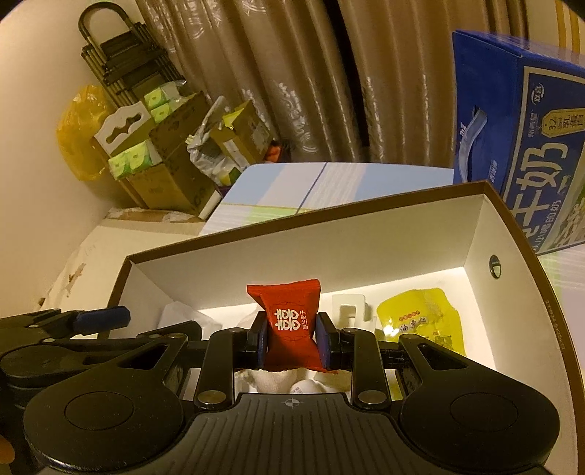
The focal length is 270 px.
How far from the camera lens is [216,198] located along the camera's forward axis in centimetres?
110.5

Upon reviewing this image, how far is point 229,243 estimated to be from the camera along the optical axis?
227 mm

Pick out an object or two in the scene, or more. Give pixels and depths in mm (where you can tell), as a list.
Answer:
- blue milk carton box (529, 145)
- yellow sachet (420, 322): 219 mm
- white holder (348, 309): 243 mm
- red candy packet (288, 322): 134 mm

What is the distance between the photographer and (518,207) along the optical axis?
0.574ft

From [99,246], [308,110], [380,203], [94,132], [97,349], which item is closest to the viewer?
[97,349]

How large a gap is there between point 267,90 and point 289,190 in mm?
1201

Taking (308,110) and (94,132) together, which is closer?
(94,132)

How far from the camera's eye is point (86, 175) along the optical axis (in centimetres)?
106.1

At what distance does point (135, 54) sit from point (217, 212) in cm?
153.2

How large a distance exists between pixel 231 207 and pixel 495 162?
380 mm

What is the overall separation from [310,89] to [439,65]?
0.63 metres

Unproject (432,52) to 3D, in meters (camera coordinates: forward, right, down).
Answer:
(0.791, 0.578, -0.824)

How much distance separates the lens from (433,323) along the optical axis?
0.712 ft

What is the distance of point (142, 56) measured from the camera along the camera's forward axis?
115.3 centimetres

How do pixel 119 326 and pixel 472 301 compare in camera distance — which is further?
pixel 472 301

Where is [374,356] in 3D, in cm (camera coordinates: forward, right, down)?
(7.6, 2.5, 3.1)

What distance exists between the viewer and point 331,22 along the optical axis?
2.874 ft

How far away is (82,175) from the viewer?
1.06 m
